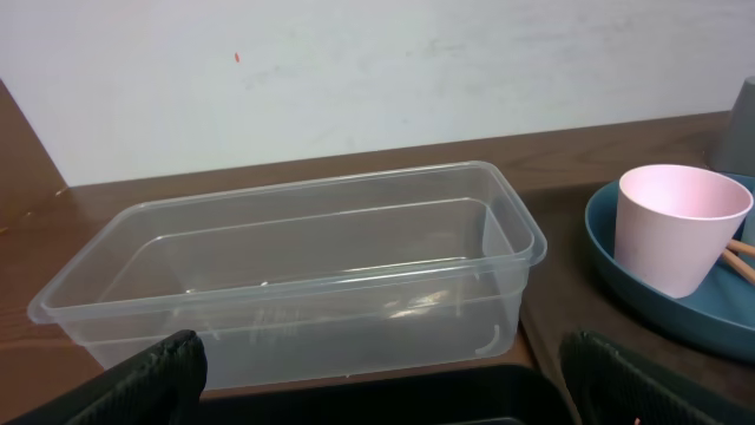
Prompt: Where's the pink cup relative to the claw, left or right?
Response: right

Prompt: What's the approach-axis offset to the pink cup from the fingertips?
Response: about 18.7 cm

